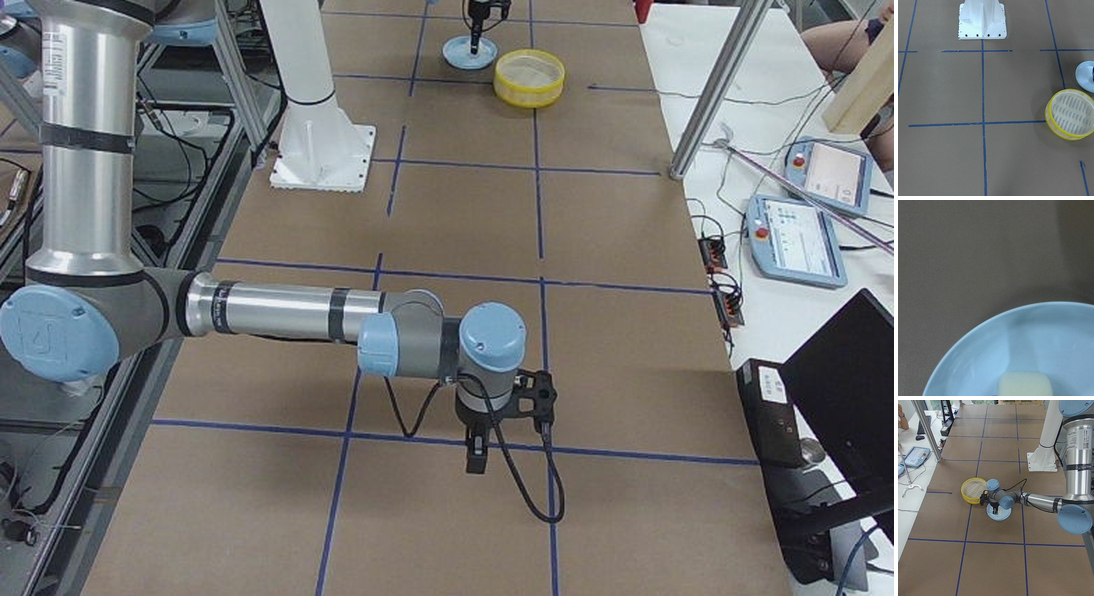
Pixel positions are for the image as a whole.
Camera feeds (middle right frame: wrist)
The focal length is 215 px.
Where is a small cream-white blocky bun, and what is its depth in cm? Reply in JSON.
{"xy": [1025, 388], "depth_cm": 13.2}
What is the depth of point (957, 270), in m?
0.152
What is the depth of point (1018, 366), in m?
0.153
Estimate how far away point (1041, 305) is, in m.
0.128
